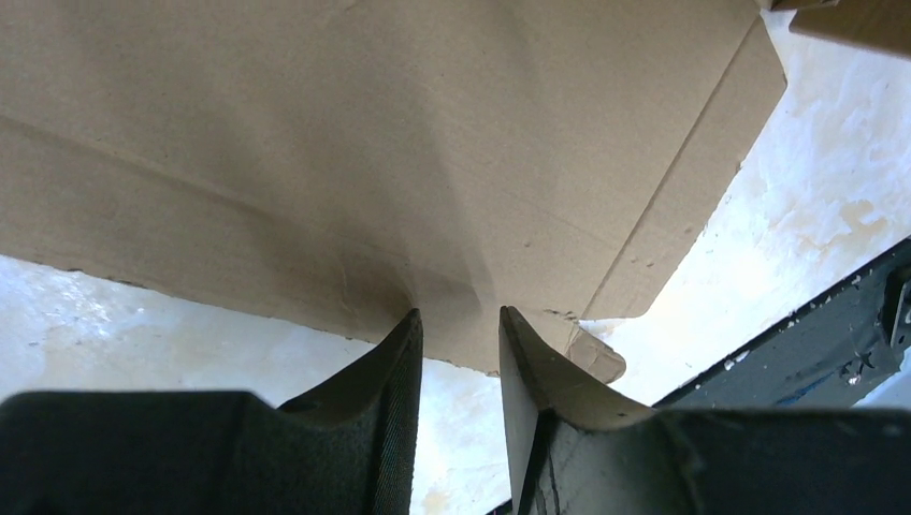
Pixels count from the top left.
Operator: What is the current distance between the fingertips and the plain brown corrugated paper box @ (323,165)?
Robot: 6.3 cm
